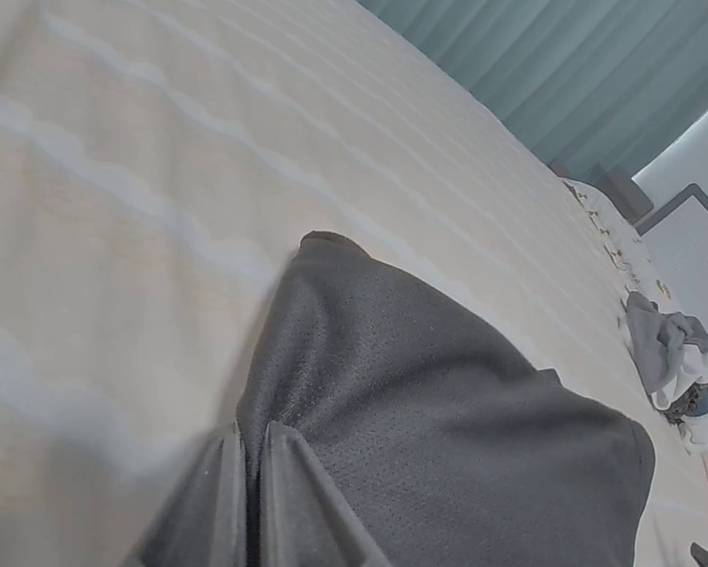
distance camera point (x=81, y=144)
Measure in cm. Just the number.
10.5
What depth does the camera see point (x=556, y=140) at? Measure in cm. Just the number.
162.1
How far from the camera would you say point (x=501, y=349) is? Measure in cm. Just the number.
21.7
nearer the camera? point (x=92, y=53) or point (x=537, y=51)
point (x=92, y=53)
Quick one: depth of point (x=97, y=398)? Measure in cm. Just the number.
7.6
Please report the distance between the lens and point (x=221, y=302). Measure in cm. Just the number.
12.3
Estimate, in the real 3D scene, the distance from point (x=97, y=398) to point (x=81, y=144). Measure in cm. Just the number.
9.2
